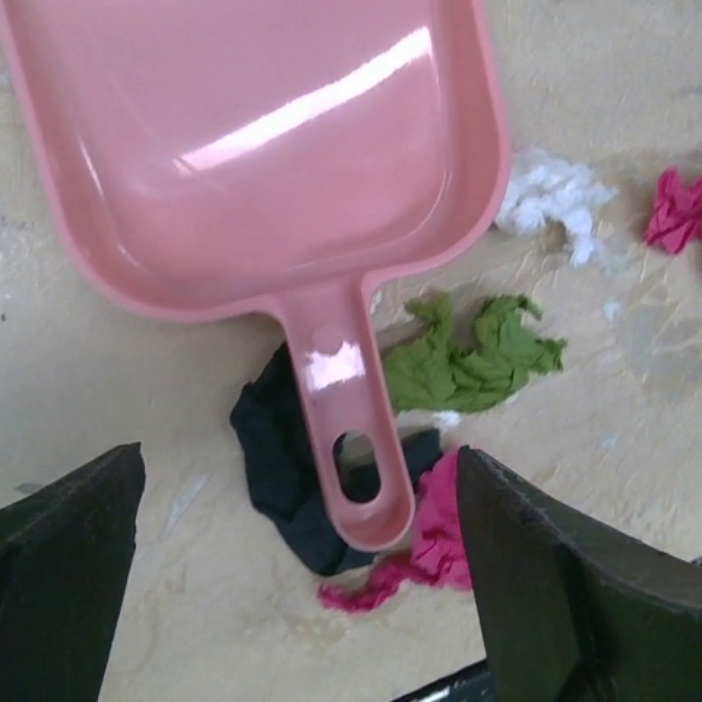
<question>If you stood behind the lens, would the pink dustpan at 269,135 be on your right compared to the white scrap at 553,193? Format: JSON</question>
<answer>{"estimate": "no"}</answer>
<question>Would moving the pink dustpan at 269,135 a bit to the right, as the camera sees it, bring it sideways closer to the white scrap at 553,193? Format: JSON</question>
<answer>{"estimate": "yes"}</answer>
